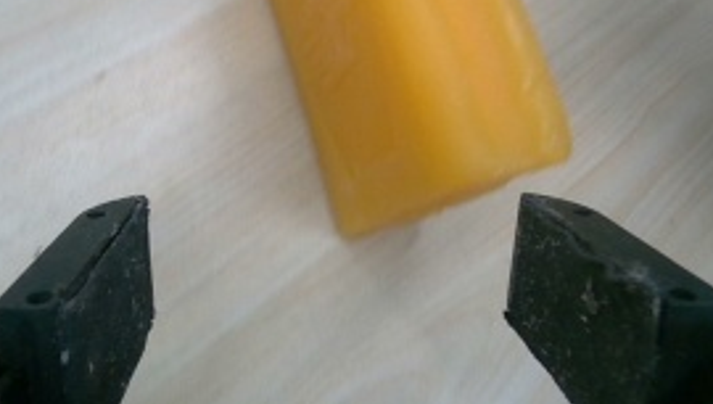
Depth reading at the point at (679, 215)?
24.1cm

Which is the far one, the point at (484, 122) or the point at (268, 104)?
The point at (268, 104)

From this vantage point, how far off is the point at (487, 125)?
13.4cm

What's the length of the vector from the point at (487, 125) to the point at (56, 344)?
10.1cm

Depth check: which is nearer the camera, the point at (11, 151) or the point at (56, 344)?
The point at (56, 344)

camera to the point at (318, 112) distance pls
17.7cm

